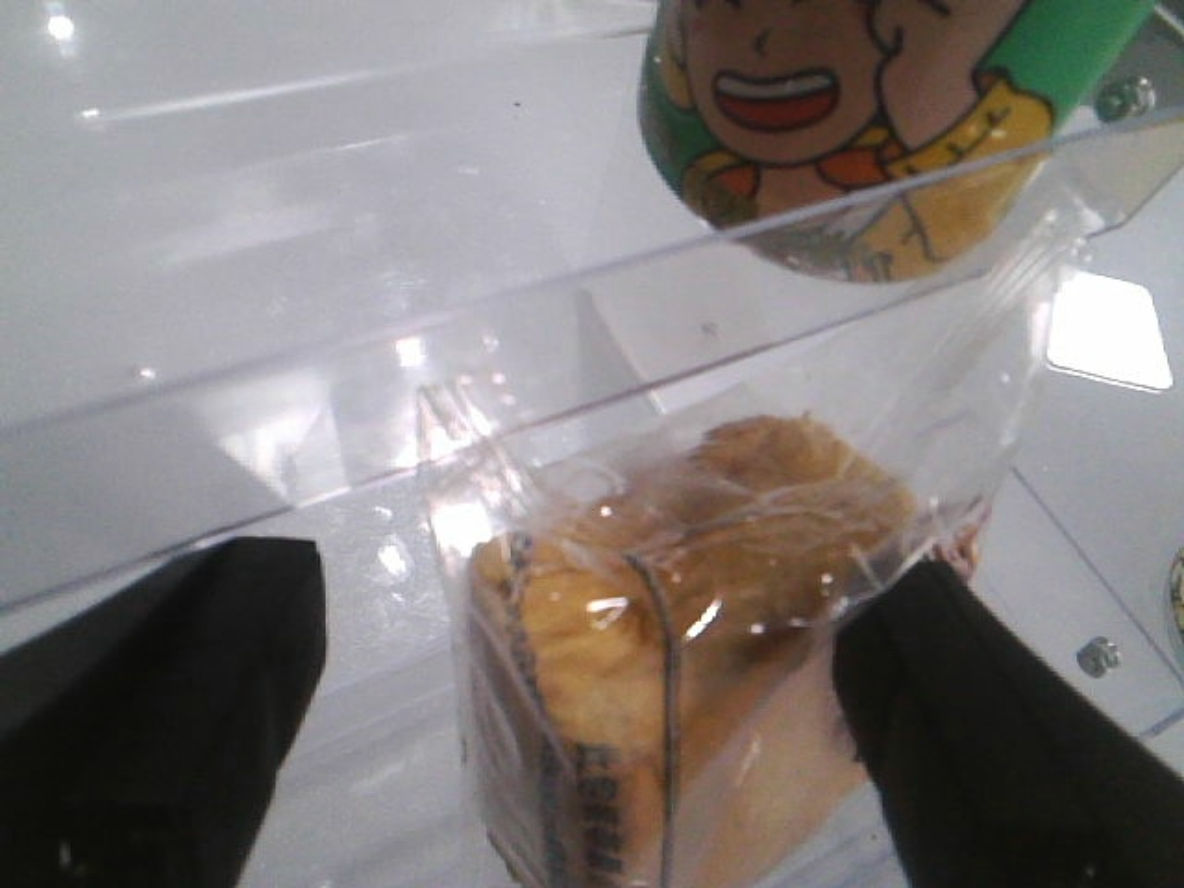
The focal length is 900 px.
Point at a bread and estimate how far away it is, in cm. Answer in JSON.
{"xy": [659, 739], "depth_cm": 9.5}
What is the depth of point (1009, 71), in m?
0.114
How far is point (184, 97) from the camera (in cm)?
41.1
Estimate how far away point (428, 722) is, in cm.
28.1
